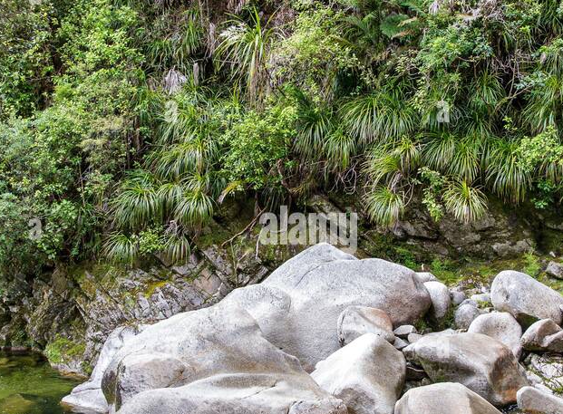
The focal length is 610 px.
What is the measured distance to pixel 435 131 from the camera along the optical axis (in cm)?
1166

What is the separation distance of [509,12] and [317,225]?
207 inches

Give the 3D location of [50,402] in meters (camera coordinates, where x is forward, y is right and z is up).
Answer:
(9.49, -3.65, -3.12)

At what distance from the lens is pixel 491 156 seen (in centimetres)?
1090

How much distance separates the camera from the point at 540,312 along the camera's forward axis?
8865 mm

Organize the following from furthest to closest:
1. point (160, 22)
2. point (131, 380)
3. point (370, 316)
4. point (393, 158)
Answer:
1. point (160, 22)
2. point (393, 158)
3. point (370, 316)
4. point (131, 380)

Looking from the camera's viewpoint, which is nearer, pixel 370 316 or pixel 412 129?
pixel 370 316

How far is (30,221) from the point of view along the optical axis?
11923mm

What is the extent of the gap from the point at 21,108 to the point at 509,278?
11.2 m

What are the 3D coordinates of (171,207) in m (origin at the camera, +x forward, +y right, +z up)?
(12.27, -2.17, -0.06)

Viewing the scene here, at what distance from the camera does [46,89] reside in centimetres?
1518

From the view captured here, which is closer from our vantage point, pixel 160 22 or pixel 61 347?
pixel 61 347

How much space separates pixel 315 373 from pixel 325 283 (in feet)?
6.49

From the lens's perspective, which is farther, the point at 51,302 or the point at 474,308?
the point at 51,302

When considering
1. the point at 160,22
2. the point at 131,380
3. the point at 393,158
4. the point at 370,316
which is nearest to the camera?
the point at 131,380

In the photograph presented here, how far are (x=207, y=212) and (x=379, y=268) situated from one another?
3.85 m

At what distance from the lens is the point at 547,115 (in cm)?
1088

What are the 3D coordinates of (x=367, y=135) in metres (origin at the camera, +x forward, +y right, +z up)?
(11.81, 1.67, 1.34)

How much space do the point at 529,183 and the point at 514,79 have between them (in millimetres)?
2178

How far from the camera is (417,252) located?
11.6 m

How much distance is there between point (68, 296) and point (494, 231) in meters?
8.59

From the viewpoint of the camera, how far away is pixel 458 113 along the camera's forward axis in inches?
460

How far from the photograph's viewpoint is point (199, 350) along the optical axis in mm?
7219
